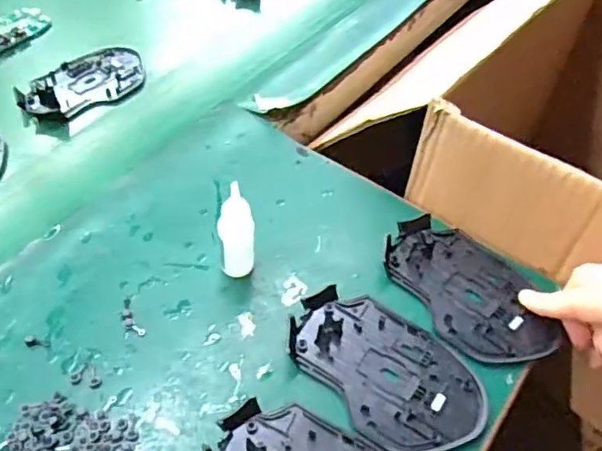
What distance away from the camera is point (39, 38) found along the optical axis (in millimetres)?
546

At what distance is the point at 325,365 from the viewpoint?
0.338 meters

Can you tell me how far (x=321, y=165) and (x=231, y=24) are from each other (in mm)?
227

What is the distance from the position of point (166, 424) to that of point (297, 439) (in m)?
0.072

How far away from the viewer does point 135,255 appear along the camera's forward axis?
0.383m

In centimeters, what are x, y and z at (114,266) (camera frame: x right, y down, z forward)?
(-12.3, 2.7, 37.6)

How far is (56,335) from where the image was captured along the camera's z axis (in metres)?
0.341

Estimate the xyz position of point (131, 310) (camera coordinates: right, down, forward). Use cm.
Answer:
(-10.6, 5.3, 35.6)

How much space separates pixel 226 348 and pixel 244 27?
36.3 centimetres

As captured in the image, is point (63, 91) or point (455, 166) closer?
point (455, 166)

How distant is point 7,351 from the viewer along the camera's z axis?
13.12 inches

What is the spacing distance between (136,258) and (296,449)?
16.3cm

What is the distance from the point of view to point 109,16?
0.576m

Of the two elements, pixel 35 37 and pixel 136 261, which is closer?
pixel 136 261

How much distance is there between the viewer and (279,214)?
419 millimetres

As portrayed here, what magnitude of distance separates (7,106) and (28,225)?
0.138m

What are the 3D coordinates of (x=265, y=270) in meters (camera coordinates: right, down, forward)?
(-0.024, 0.030, 0.382)

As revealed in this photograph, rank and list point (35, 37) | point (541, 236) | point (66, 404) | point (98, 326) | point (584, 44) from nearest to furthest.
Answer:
1. point (66, 404)
2. point (98, 326)
3. point (541, 236)
4. point (35, 37)
5. point (584, 44)

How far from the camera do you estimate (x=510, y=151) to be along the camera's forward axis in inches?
14.52

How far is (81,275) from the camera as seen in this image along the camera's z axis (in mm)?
371

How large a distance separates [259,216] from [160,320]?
0.108 meters

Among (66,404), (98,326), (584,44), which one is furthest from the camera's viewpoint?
(584,44)
